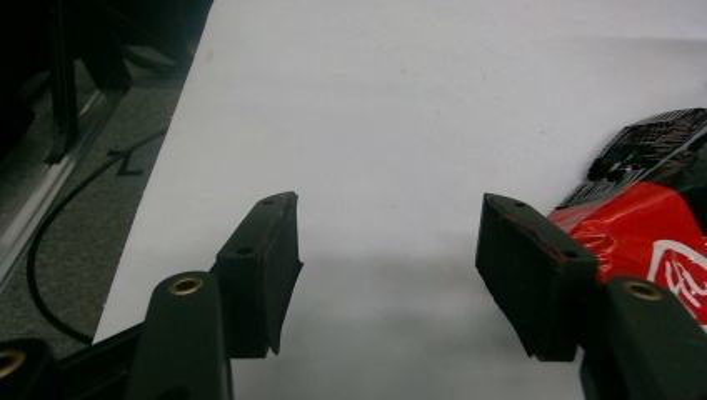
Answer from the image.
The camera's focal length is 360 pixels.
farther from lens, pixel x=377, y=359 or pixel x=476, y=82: Pixel x=476, y=82
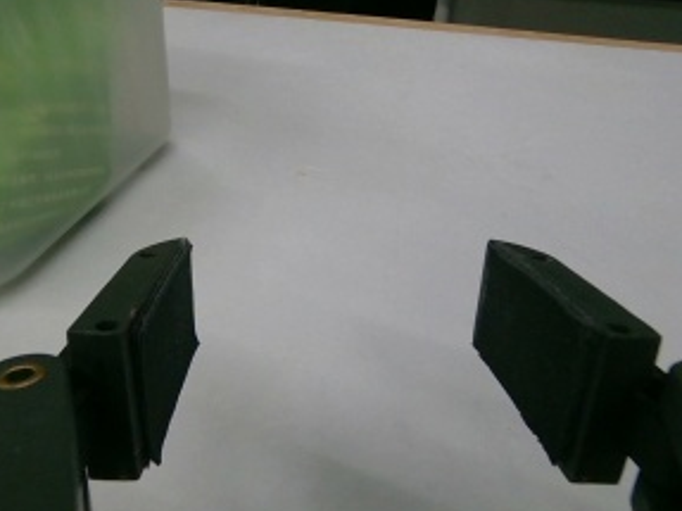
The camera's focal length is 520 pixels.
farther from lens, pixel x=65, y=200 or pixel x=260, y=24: Pixel x=260, y=24
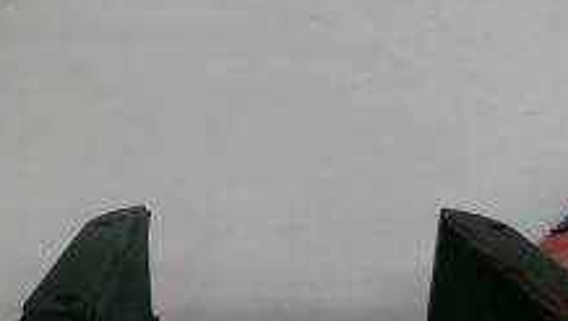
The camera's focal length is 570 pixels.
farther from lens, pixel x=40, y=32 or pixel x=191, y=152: Pixel x=40, y=32
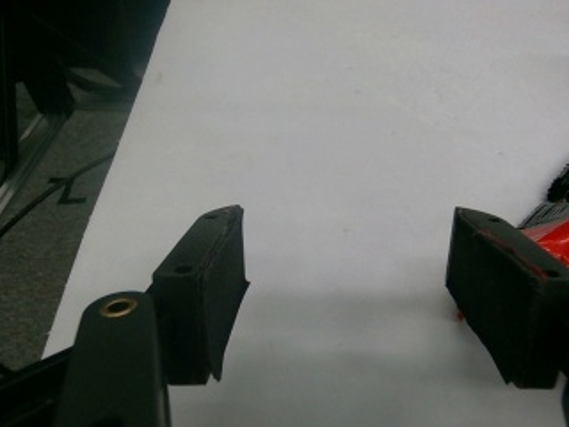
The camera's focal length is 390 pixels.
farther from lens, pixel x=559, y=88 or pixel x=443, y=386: Pixel x=559, y=88
